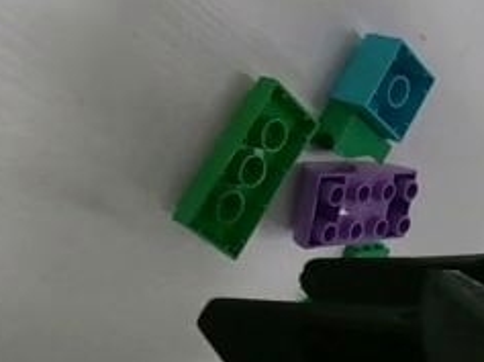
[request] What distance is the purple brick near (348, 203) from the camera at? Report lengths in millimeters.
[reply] Approx. 330 millimeters.
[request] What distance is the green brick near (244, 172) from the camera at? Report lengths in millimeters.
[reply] Approx. 306 millimeters.
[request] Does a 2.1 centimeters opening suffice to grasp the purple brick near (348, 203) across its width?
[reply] Nope.
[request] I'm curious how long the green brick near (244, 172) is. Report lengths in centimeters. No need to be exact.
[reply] Approx. 6 centimeters.
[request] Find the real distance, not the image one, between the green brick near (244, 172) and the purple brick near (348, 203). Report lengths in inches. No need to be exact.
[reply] Approx. 2 inches.
